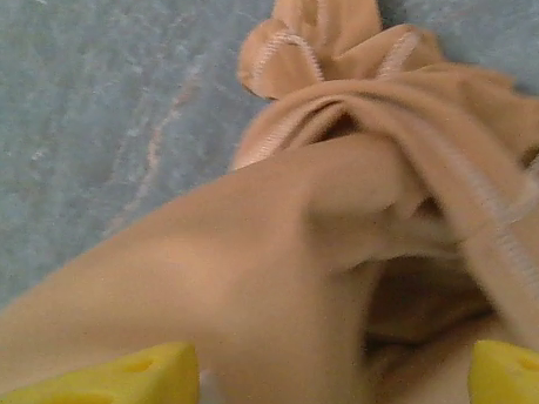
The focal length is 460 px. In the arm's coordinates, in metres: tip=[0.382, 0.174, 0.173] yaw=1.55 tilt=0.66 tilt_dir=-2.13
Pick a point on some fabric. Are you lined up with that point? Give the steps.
Fabric: at (413, 210)
Spot straight below the gripper: (510, 228)
Error right in the image ≈ -0.011 m
Error up in the image ≈ 0.021 m
Image right, in the arm's axes = (cos(yaw), sin(yaw)) = (cos(1.55), sin(1.55)) = (0.021, 1.000)
Image up, in the arm's axes = (-sin(yaw), cos(yaw)) = (-1.000, 0.021)
Move = error right × image right + error up × image up = -0.011 × (0.021, 1.000) + 0.021 × (-1.000, 0.021) = (-0.021, -0.011) m
New position = tip + move = (0.382, 0.174) + (-0.021, -0.011) = (0.361, 0.163) m
Length of the move = √((-0.021)² + (-0.011)²) = 0.024 m
Lined up (within 0.02 m)? 0.024 ≥ 0.02, so no
